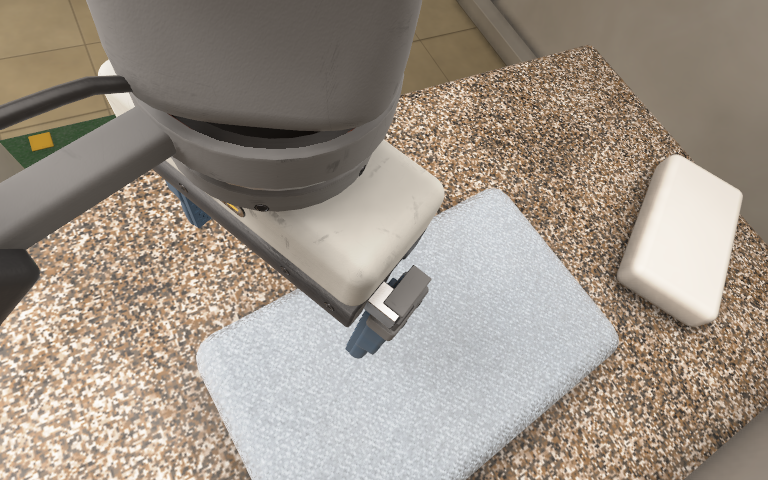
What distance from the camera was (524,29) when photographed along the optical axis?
194.9 cm

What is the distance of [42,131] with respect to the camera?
4.577ft

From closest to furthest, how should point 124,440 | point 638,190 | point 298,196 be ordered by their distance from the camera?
point 298,196 < point 124,440 < point 638,190

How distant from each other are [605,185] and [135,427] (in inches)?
19.57

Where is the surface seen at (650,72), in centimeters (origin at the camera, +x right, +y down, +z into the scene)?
(94.1, -59.1, 153.6)

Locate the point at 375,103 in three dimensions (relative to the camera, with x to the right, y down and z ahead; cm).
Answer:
(-0.2, -2.9, 9.3)

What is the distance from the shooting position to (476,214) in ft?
1.249

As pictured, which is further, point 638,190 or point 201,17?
point 638,190

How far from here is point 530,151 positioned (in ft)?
1.598

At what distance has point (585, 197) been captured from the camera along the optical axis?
0.473m

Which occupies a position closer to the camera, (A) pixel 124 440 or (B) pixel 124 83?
(B) pixel 124 83

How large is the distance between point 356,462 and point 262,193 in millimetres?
226

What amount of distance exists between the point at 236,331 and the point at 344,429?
3.90 inches

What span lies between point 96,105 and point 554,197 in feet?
5.290

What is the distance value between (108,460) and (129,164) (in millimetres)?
289

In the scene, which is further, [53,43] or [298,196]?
[53,43]

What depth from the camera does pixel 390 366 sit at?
0.310m

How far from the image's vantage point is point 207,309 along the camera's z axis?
0.347 metres

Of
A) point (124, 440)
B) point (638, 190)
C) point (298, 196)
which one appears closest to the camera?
point (298, 196)

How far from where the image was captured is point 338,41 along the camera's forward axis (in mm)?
82

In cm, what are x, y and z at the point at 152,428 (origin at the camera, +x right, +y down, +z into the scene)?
(-16.2, 13.2, 30.5)

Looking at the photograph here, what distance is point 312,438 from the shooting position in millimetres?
280

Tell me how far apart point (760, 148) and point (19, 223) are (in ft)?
5.794
